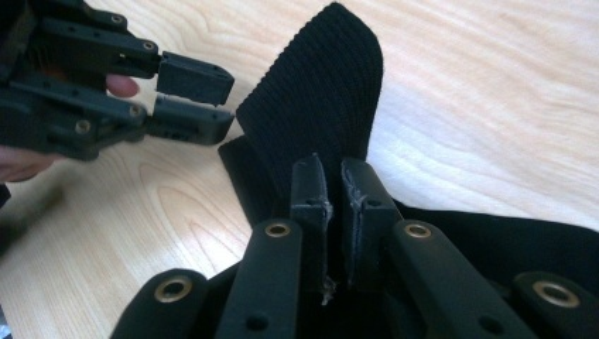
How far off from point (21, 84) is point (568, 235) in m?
0.235

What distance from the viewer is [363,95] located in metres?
0.105

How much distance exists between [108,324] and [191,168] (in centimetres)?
10.3

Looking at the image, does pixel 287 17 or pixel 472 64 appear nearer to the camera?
pixel 472 64

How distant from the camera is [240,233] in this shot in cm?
18.0

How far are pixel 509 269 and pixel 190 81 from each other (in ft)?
0.589

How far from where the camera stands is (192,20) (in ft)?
0.915

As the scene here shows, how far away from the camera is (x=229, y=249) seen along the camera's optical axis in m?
0.177

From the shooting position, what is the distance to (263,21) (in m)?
0.252

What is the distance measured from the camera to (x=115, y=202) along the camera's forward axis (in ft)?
0.699

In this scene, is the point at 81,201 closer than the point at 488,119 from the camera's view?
No

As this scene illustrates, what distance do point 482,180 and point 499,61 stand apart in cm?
7.9

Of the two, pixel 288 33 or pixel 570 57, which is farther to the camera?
pixel 288 33

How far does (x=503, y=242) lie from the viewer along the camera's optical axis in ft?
0.433

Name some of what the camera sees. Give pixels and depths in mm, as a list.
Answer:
- cloth (317, 106): 109 mm

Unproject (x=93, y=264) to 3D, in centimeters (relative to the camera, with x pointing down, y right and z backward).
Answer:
(6.2, -13.2, -19.7)

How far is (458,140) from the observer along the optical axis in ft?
0.554

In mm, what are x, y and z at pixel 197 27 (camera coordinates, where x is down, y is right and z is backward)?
(-126, -91, -273)
